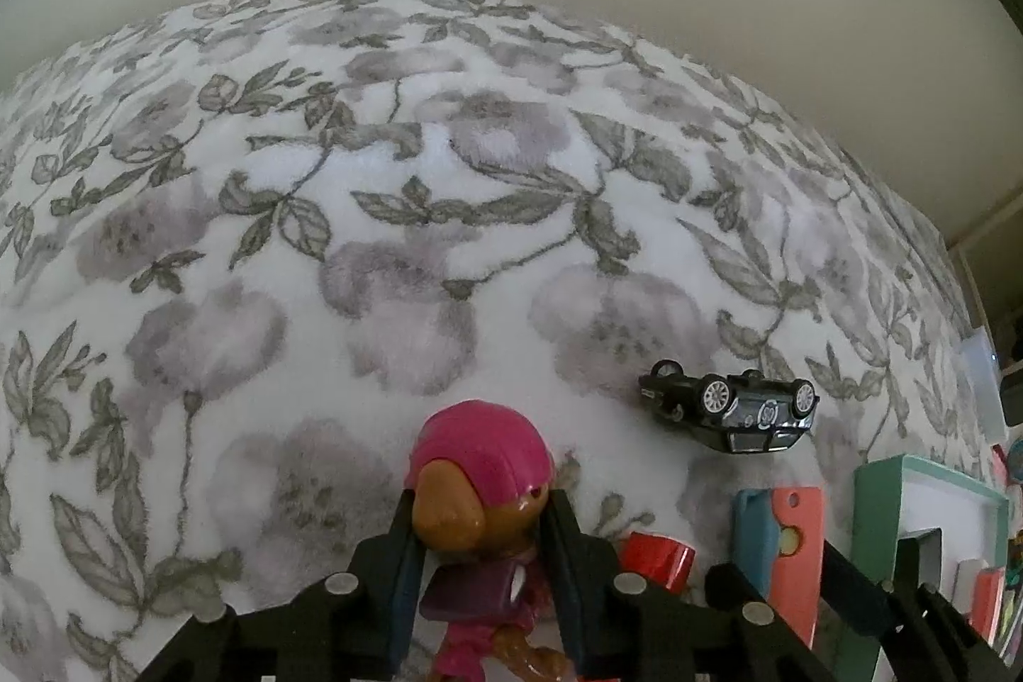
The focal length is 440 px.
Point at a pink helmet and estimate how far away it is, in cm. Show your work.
Pixel: (499, 449)
Edge pixels: (417, 438), (552, 469)
Apparent size = √((552 - 417)² + (469 - 438)²) = 139 px
Actual size ≈ 3.4 cm
Distance = focal length · actual size / apparent size = 440 · 3.4 / 139 = 10.8 cm
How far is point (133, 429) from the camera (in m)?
0.120
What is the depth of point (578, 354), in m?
0.151
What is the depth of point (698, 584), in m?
0.132
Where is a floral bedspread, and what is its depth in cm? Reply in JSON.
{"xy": [231, 242], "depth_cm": 14.6}
